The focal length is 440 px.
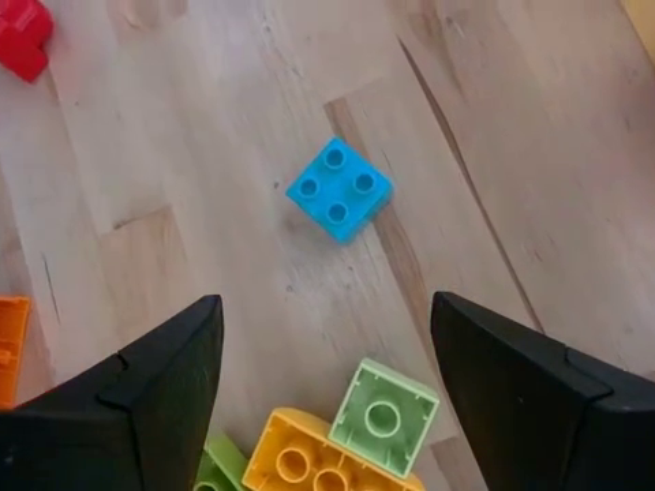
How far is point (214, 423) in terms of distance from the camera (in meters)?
0.201

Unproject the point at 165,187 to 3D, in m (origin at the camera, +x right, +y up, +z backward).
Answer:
(-0.082, 0.029, -0.219)

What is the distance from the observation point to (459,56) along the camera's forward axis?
201mm

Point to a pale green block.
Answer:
(385, 408)

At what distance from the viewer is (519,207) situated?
0.625ft

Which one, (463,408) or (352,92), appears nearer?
(463,408)

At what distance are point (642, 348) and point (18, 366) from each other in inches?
11.27

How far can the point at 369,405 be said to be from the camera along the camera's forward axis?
0.559 feet

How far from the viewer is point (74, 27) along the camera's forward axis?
0.239 m

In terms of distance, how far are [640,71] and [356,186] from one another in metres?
0.125

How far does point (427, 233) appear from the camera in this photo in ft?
0.641

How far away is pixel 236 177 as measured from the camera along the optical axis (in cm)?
21.3

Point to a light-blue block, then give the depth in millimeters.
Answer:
(339, 190), 184 millimeters

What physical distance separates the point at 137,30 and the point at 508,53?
18.7 centimetres

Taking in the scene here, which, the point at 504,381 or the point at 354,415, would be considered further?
the point at 354,415

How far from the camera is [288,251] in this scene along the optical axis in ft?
0.671

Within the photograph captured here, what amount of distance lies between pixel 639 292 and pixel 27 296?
284 millimetres

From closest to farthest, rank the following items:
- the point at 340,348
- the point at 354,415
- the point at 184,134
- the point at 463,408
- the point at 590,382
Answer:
the point at 590,382 → the point at 463,408 → the point at 354,415 → the point at 340,348 → the point at 184,134

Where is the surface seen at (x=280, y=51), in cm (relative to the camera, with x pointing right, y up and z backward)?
(-2.3, 9.6, -21.6)
